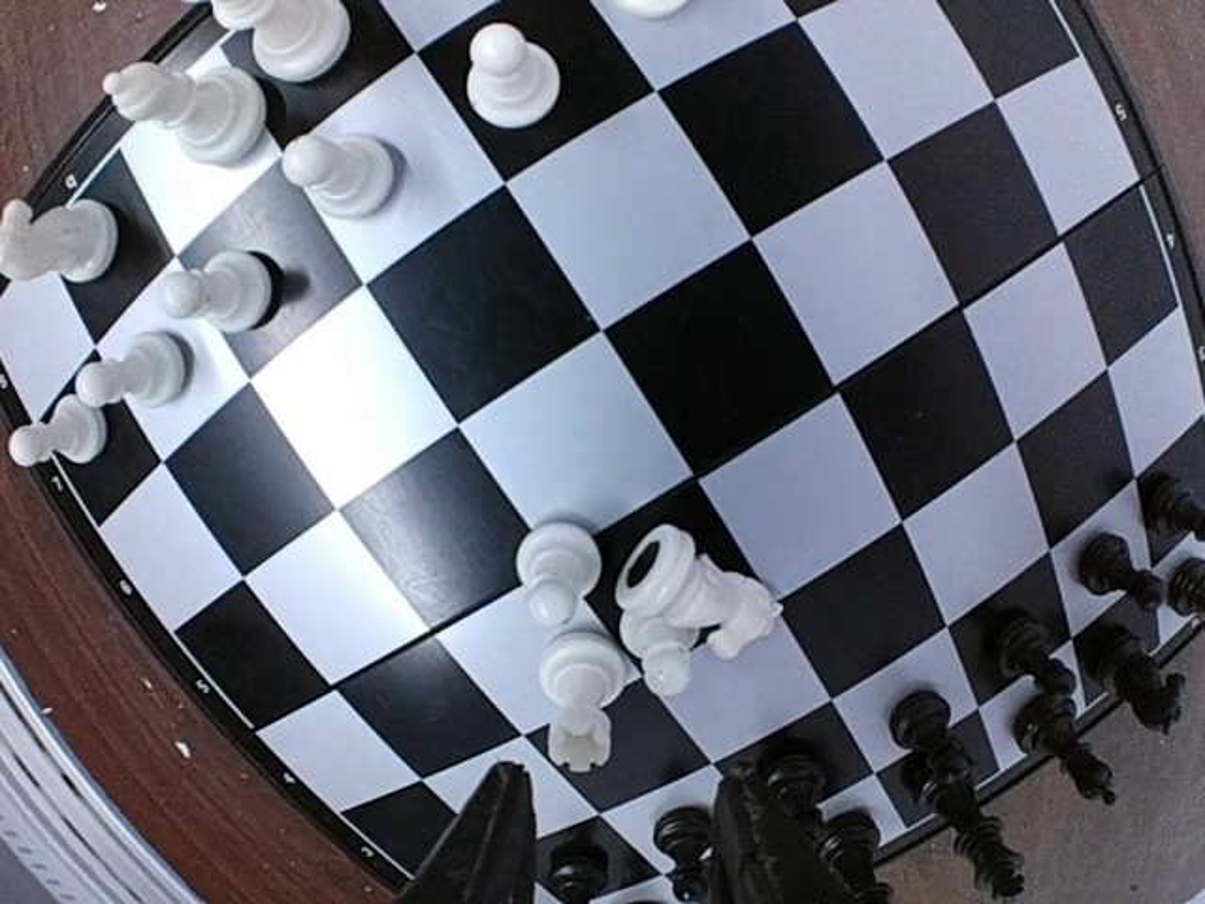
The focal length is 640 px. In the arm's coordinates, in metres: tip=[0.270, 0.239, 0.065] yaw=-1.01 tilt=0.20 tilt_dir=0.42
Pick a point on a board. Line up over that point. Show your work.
Board: at (825, 292)
Where the gripper would land: (617, 679)
Error right in the image: about 0.040 m
Error up in the image: about 0.075 m
Image right, in the arm's axes = (cos(yaw), sin(yaw)) = (cos(-1.01), sin(-1.01)) = (0.532, -0.847)
Image up, in the arm's axes = (-sin(yaw), cos(yaw)) = (0.847, 0.532)
Move = error right * image right + error up * image up = 0.040 * (0.532, -0.847) + 0.075 * (0.847, 0.532) = (0.085, 0.006) m
New position = tip + move = (0.270, 0.239) + (0.085, 0.006) = (0.355, 0.245) m
Length of the move = sqrt(0.085^2 + 0.006^2) = 0.085 m
Lined up before the move (within 0.02 m)? 0.085 >= 0.02, so no
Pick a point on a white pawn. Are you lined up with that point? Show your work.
White pawn: at (513, 76)
Where the gripper would land: (617, 679)
Error right in the image: about -0.014 m
Error up in the image: about 0.111 m
Image right, in the arm's axes = (cos(yaw), sin(yaw)) = (cos(-1.01), sin(-1.01)) = (0.532, -0.847)
Image up, in the arm's axes = (-sin(yaw), cos(yaw)) = (0.847, 0.532)
Move = error right * image right + error up * image up = -0.014 * (0.532, -0.847) + 0.111 * (0.847, 0.532) = (0.087, 0.071) m
New position = tip + move = (0.270, 0.239) + (0.087, 0.071) = (0.357, 0.310) m
Length of the move = sqrt(0.087^2 + 0.071^2) = 0.112 m
Lined up (within 0.02 m)? 0.112 >= 0.02, so no
